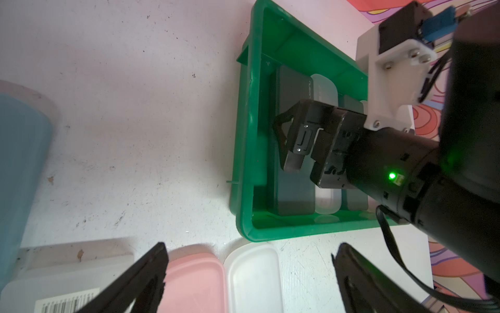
Report the distance the green storage box near (280, 41) lies ahead of the fingertips along the gripper's heading. 22.1 cm
how much to nudge the hand left or right for the green storage box near (280, 41) 4.1 cm to the right
which way to nudge the arm for the barcode near (66, 303), left or right Left
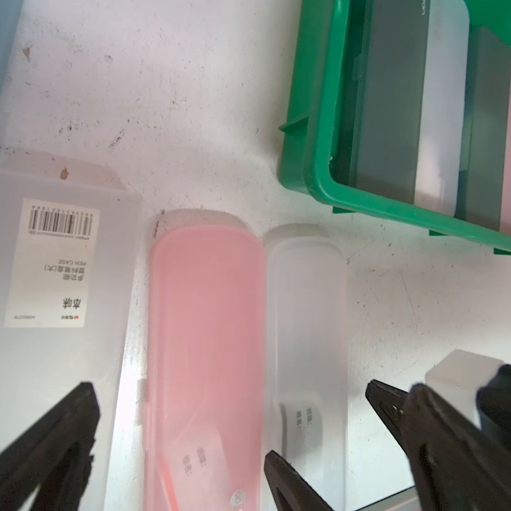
Report the distance the green storage box near (508, 3) lies ahead of the fingertips along the gripper's heading. 31.7 cm
how much to nudge the hand left or right for the barcode near (47, 221) 9.5 cm to the left
which way to nudge the arm for the green storage box near (508, 3), left or right Right
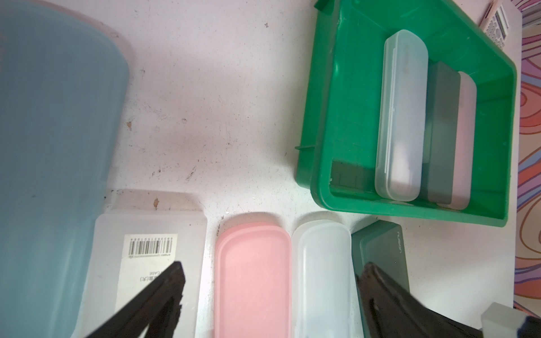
Report the distance the barcode near (141, 247) lies ahead of the fingertips along the gripper's heading. 3.2 cm
how much to nudge the hand left or right for the barcode near (141, 247) 9.0 cm to the left
which way to nudge the arm for the green storage box near (356, 26), left or right Right
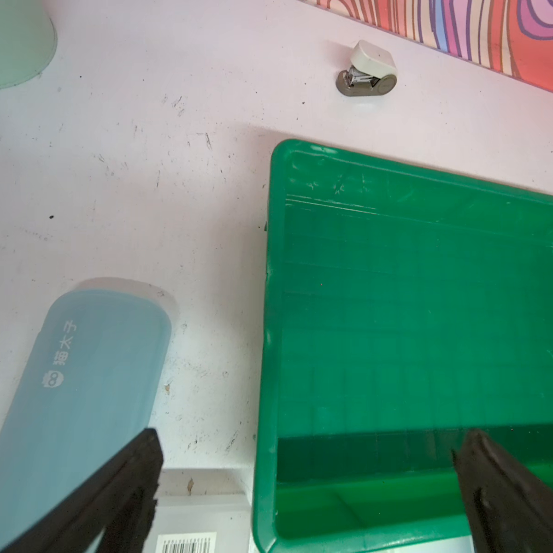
Report the distance the blue case near (81, 406) lies ahead of the fingertips along the gripper's heading. 7.2 cm
how much to nudge the hand left or right for the blue case near (81, 406) 13.9 cm to the left
